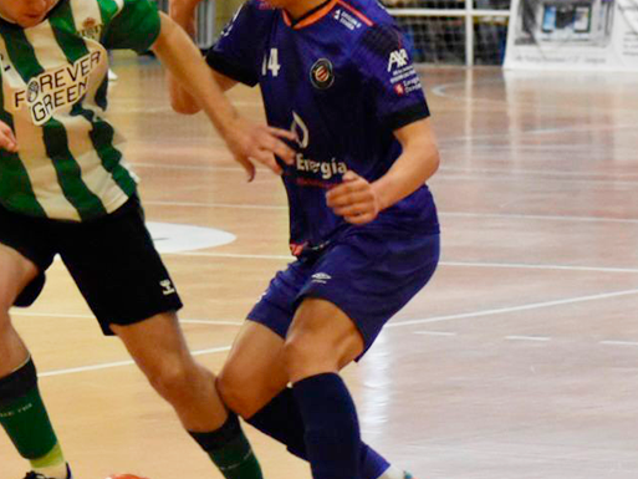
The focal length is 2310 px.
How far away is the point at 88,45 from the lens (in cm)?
527

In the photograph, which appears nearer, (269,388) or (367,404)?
(269,388)

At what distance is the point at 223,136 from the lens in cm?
515

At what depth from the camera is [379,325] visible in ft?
16.4

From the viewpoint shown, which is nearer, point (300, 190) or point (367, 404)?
point (300, 190)

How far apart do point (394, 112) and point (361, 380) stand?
2.44m

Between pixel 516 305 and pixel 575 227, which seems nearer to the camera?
pixel 516 305

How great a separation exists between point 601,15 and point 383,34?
23.3 meters

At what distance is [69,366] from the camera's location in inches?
296

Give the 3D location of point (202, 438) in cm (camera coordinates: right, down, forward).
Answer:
(-27, 45, 525)

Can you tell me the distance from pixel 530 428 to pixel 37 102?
1911 millimetres

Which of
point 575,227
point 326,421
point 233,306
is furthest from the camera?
point 575,227

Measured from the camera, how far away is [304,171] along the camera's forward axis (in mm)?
5125

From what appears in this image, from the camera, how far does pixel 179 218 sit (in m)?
12.1

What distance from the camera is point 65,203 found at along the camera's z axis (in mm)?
5253

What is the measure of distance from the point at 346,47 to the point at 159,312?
773mm

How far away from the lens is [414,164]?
4.83 m

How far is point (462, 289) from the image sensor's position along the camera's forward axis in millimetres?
9432

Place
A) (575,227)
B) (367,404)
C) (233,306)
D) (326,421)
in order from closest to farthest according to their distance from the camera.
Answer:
(326,421) < (367,404) < (233,306) < (575,227)

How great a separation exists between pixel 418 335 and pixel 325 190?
3.16 metres

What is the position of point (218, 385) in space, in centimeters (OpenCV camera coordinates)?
(-23, 33, 524)

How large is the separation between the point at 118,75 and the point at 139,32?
21794 millimetres

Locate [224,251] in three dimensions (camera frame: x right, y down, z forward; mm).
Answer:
(-435, 57, 10641)
